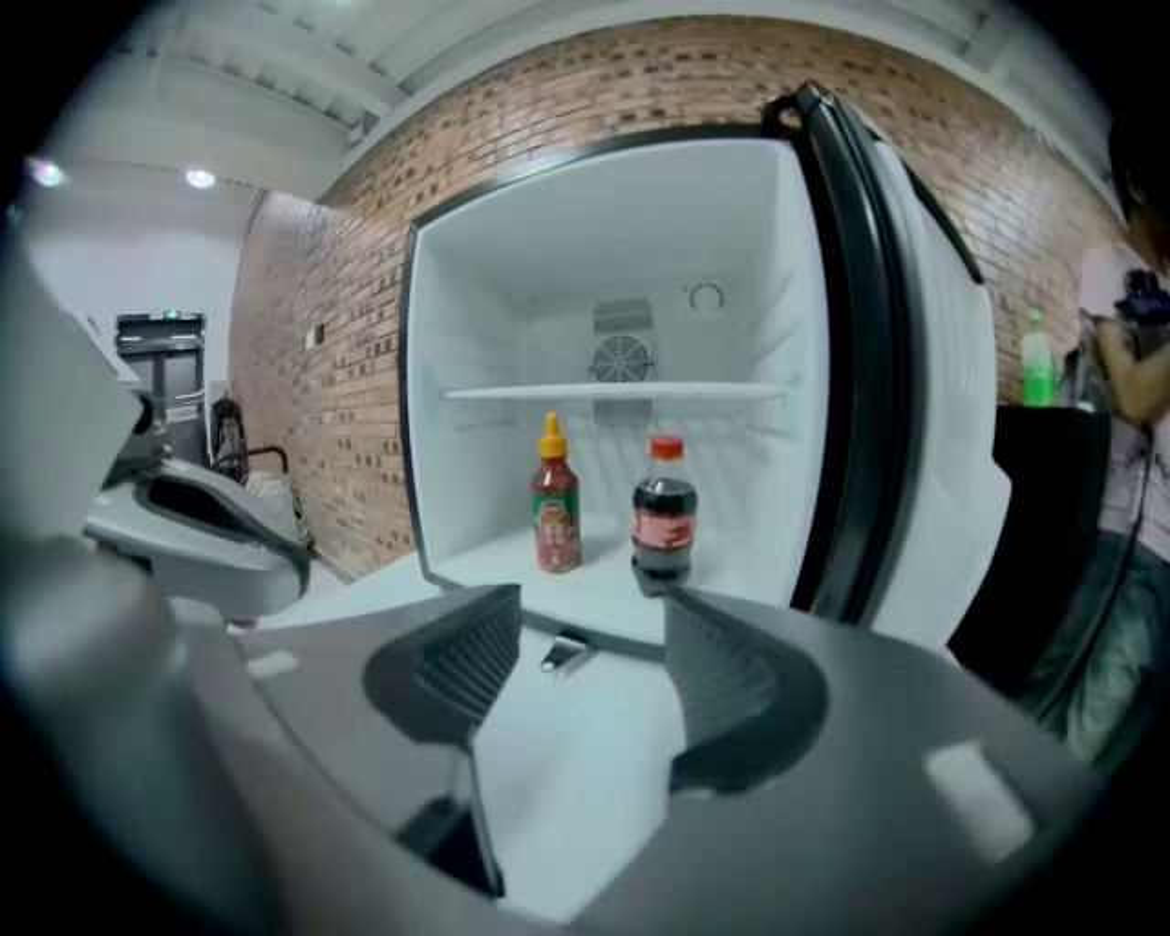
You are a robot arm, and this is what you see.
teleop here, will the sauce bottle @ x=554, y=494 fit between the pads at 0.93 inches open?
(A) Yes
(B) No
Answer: B
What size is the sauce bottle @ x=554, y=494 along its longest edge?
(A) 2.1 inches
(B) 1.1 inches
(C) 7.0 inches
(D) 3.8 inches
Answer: C
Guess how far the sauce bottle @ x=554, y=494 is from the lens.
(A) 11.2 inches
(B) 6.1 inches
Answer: A
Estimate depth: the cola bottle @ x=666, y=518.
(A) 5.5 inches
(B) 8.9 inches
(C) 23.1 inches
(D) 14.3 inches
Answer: B
